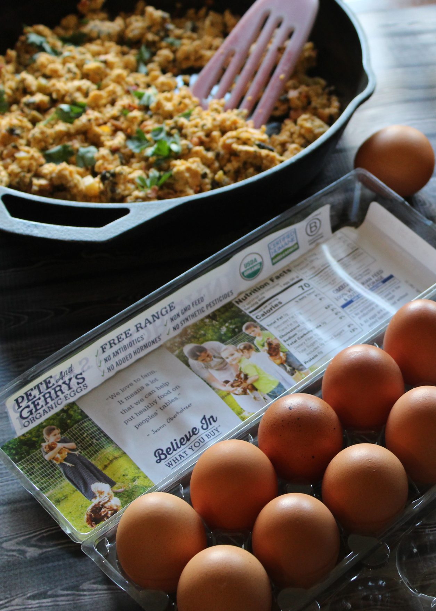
I'm about to grab the brown egg at pixel (158, 540). How wide is it?
(A) 44mm
(B) 78mm
A
